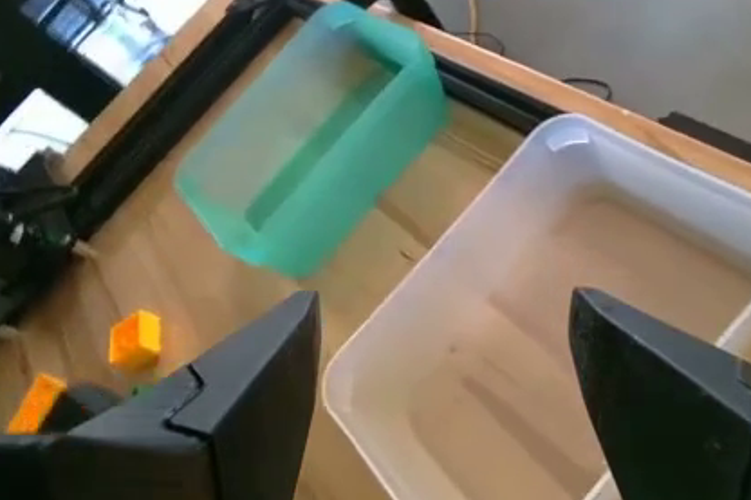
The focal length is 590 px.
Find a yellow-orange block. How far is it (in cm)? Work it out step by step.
Location: (134, 345)
Opposite edges: (134, 313), (134, 370)
Span in the image = 370 - 313 = 57 px
Actual span ~ 4.3 cm
Distance = focal length * actual span / span in the image = 590 * 4.3 / 57 = 44.5 cm
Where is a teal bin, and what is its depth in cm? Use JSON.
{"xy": [334, 101], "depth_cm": 48.7}
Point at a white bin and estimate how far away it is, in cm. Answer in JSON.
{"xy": [454, 403], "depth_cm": 31.5}
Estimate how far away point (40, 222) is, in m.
0.566
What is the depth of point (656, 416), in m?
0.076
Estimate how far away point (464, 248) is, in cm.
29.8
